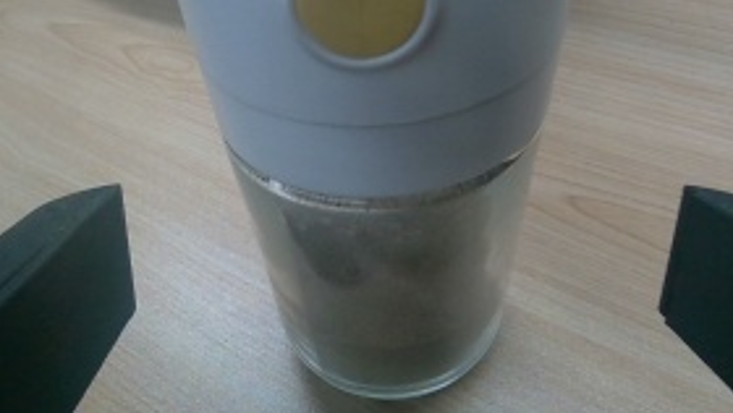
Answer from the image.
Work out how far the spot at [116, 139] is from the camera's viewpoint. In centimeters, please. Approximately 22.6 cm.
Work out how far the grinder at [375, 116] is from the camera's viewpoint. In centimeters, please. Approximately 7.3 cm.
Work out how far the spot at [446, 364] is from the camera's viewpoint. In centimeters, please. Approximately 13.4 cm.
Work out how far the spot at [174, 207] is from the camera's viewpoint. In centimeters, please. Approximately 19.8 cm.
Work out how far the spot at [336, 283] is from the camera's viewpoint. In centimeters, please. Approximately 10.6 cm.
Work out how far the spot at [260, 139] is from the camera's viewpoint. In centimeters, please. Approximately 8.2 cm.
